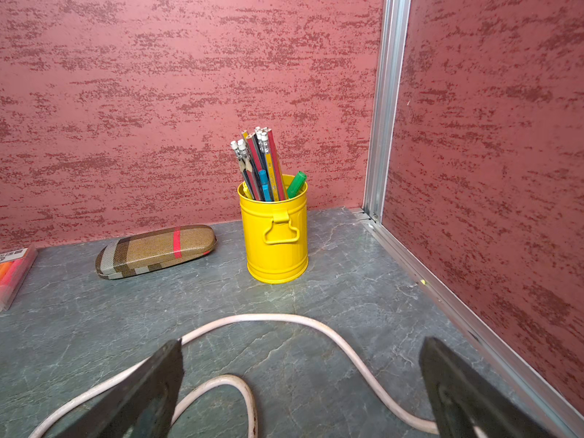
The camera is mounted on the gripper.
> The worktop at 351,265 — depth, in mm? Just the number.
366
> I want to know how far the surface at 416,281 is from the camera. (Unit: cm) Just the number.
34
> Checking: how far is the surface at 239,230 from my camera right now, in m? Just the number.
0.46
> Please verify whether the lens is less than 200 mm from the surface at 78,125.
No.
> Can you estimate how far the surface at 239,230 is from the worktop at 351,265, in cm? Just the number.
22
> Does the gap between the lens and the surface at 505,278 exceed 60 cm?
No.
